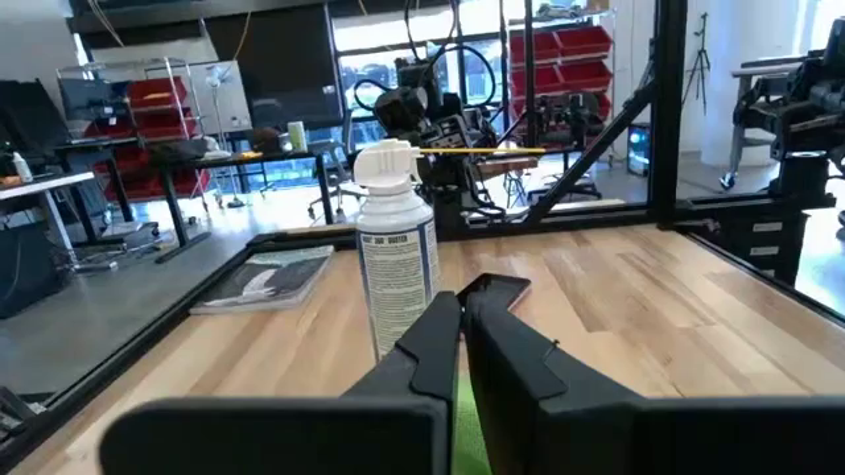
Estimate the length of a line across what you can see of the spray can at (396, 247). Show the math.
Physical span ≈ 6.2 cm
Edge pixels: (359, 252), (436, 242)
Span in the image = √((436 − 359)² + (252 − 242)²) = 78 px
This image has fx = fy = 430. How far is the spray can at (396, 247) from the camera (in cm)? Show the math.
Distance from the camera = focal length × physical span ÷ span in the image = 430 × 6.2 ÷ 78 = 34.2 cm
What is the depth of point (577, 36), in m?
3.369
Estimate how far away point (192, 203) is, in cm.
469.8
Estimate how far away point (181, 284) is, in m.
3.050
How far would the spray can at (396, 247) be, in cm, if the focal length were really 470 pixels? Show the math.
Distance from the camera = focal length × physical span ÷ span in the image = 470 × 6.2 ÷ 78 = 37.4 cm
